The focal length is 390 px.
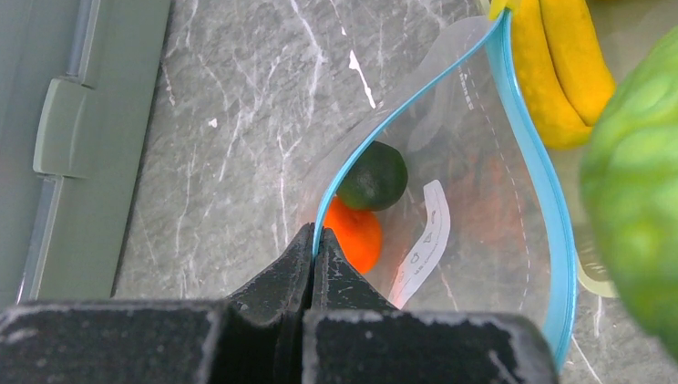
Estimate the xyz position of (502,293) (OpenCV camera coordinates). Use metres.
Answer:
(0.143, 0.088, 0.344)

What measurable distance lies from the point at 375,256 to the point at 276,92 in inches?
8.54

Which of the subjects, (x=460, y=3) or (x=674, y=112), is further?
(x=460, y=3)

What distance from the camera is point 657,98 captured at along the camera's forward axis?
0.206 ft

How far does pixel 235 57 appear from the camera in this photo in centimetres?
45.4

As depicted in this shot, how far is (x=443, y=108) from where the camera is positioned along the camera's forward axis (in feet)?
1.220

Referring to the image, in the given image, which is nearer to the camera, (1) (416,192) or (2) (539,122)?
(2) (539,122)

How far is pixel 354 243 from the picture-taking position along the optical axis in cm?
31.4

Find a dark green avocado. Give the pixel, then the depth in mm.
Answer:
[376, 176], 292 mm

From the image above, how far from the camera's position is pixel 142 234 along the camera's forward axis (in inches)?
18.73

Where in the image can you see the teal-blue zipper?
[371, 137]

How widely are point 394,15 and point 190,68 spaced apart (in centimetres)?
25.1

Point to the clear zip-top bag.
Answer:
[487,203]

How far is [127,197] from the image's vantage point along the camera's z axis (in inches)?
18.44

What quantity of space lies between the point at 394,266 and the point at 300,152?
0.499 ft

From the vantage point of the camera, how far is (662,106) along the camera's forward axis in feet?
0.201

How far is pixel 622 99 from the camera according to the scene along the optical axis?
70 mm

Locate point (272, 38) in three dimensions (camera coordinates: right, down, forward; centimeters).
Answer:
(-7.5, -17.3, 43.9)

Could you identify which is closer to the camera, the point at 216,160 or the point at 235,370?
the point at 235,370

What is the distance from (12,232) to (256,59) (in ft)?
0.968
